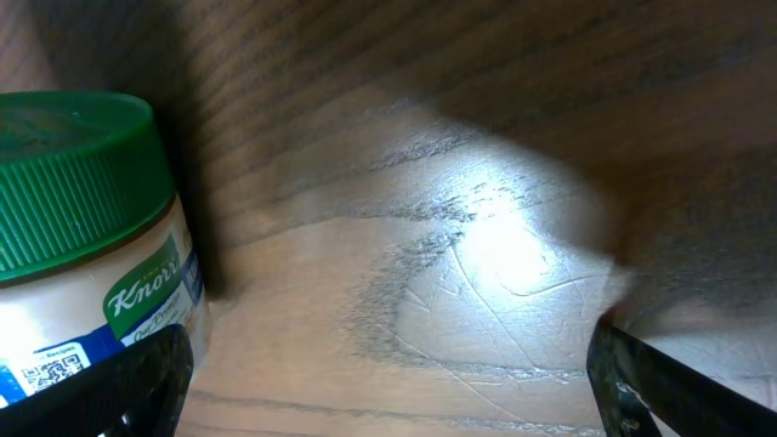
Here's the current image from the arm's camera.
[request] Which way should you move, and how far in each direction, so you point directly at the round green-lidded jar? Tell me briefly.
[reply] 2.4 in left and 0.9 in up in the gripper frame.
